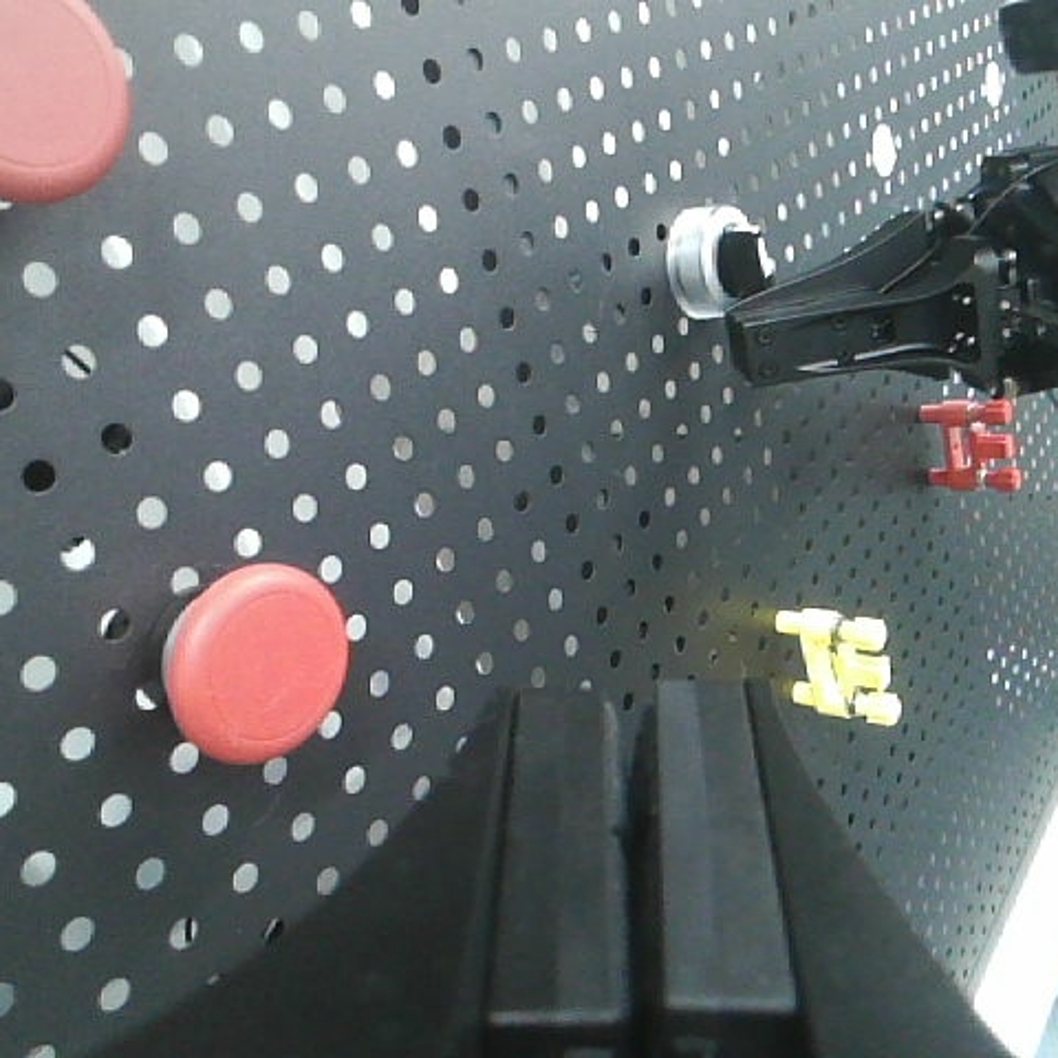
true width of the smaller red button seen at x=258, y=662:
0.039 m
range to the smaller red button seen at x=258, y=662:
0.216 m
